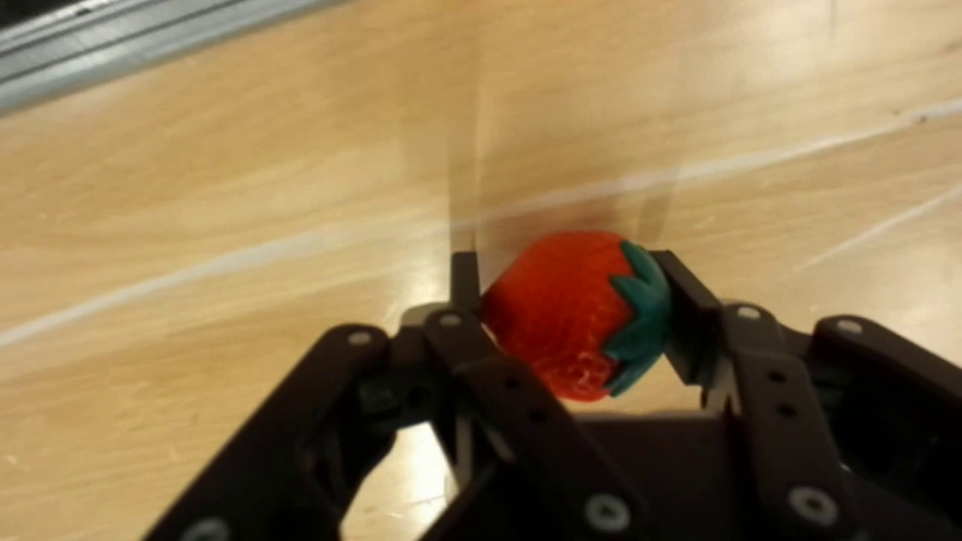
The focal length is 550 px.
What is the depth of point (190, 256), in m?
0.15
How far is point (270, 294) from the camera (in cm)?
16.3
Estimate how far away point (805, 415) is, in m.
0.09
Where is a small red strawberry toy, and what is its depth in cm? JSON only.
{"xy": [561, 308], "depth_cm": 13.6}
